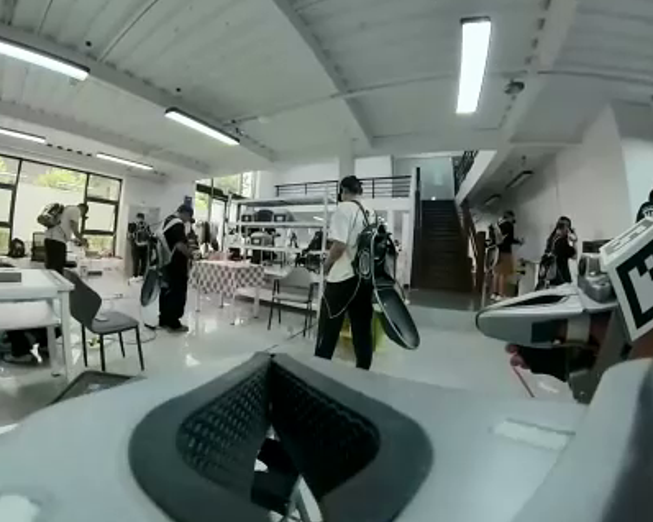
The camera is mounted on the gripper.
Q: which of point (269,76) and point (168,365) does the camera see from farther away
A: point (269,76)
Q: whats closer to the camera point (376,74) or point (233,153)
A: point (376,74)
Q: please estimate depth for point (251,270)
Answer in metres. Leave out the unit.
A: 3.21
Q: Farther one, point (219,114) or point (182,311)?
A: point (219,114)
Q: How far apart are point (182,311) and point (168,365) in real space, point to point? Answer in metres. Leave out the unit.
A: 0.83
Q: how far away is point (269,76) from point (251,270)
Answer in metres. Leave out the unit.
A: 2.38
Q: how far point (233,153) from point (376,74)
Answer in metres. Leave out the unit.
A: 3.11
